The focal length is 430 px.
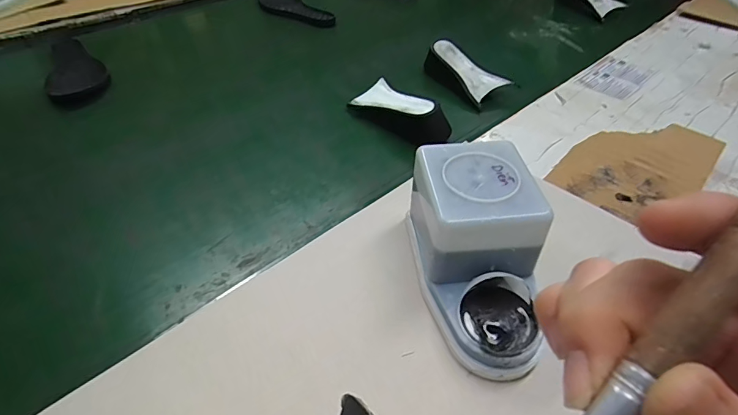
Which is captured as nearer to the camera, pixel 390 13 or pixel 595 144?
pixel 595 144

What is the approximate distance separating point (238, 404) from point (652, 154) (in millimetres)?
557

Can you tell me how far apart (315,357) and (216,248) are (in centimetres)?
17.6

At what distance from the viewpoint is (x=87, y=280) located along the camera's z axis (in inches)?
17.12

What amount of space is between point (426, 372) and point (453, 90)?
506 millimetres

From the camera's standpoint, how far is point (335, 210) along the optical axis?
517mm

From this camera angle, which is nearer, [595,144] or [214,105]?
[595,144]

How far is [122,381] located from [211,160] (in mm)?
315

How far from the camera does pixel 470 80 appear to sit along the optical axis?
70.1 cm

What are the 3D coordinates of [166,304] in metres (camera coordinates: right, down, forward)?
(-0.195, 0.094, 0.420)

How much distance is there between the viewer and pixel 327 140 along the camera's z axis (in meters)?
0.611

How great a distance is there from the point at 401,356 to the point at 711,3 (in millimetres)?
1164

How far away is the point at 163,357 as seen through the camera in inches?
13.95

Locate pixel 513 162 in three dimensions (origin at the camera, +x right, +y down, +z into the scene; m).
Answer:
(0.130, -0.040, 0.391)

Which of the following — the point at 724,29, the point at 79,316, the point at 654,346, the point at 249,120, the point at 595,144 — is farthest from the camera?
the point at 724,29

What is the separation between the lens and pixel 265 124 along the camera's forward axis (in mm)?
648

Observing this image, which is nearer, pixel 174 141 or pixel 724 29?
pixel 174 141

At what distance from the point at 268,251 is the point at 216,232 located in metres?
0.065

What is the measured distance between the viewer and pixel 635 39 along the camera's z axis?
2.749ft

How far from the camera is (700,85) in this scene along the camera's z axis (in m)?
0.706

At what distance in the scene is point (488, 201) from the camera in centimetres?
35.5

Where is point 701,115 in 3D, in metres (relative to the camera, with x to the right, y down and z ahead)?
(0.499, -0.137, 0.653)

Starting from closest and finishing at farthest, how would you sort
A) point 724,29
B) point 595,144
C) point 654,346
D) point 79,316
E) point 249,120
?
point 654,346
point 79,316
point 595,144
point 249,120
point 724,29
